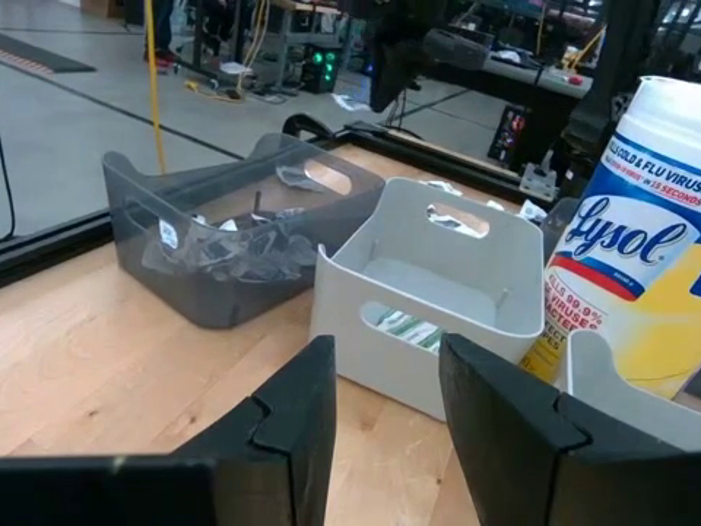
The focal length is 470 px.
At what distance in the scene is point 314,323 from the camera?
299 millimetres

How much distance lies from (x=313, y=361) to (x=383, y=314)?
0.886 ft

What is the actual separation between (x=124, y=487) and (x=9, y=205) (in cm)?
218.2

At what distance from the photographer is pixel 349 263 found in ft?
1.201

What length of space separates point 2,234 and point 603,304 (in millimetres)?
1935

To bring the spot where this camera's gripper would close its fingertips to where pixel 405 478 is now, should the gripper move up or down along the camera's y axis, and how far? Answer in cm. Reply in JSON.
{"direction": "down", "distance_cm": 9.5}

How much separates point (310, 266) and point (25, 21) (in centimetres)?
545.5

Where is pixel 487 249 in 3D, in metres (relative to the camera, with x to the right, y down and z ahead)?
(0.123, -0.013, 0.430)

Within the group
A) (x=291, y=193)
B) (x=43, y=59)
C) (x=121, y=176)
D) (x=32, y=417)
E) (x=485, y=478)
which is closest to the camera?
(x=485, y=478)

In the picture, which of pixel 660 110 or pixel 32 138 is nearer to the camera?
pixel 660 110

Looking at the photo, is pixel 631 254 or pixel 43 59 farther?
pixel 43 59

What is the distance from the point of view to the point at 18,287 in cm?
30.5

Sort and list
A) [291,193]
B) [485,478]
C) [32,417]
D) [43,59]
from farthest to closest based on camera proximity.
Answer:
[43,59], [291,193], [32,417], [485,478]

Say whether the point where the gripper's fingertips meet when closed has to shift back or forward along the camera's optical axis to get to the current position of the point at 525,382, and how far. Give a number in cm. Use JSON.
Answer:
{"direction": "back", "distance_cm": 3.0}

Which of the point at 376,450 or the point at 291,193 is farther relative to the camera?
the point at 291,193

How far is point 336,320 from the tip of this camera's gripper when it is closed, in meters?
0.179

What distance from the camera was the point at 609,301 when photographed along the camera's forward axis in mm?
273

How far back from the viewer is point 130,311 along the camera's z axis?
312mm

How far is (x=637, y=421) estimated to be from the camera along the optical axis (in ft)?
0.929

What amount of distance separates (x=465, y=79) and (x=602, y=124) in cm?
55.7

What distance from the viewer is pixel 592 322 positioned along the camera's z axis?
282 millimetres

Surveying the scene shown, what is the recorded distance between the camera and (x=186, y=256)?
0.943 ft

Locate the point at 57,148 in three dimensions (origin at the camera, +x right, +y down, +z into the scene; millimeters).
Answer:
(-1437, -563, 2278)

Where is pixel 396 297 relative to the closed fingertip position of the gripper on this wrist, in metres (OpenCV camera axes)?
(0.017, -0.001, 0.151)

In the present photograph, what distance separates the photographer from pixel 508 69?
105.2 cm

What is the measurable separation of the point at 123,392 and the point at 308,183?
26.6 cm

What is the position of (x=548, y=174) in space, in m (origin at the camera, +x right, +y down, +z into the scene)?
(0.325, -0.146, 0.784)
